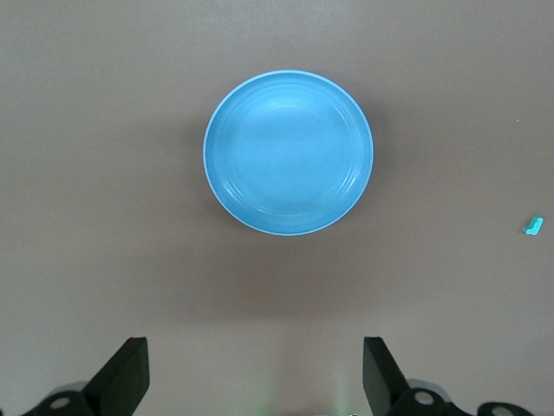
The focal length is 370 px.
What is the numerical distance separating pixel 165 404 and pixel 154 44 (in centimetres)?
55.1

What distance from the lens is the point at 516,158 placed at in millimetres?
448

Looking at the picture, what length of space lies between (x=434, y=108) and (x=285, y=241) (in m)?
0.247

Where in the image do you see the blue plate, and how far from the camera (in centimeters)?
[288,152], 43.9 centimeters

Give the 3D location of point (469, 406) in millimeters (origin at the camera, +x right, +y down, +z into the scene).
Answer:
(327, 336, 613)

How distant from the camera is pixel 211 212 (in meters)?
0.474

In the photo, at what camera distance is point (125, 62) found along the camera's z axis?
1.325 feet

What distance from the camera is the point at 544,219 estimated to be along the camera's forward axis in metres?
0.480

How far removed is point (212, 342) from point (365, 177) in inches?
13.30

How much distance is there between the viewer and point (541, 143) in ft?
1.446

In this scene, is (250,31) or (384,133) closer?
(250,31)

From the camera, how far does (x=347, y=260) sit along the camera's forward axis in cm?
50.2

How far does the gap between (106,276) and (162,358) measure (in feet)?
0.530

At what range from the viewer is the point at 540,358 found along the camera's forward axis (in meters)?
0.572

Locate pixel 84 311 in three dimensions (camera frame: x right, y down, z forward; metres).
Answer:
(-0.282, 0.152, 0.533)

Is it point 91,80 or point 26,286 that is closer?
point 91,80

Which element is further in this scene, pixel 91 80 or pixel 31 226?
pixel 31 226

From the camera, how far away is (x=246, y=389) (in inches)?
23.41
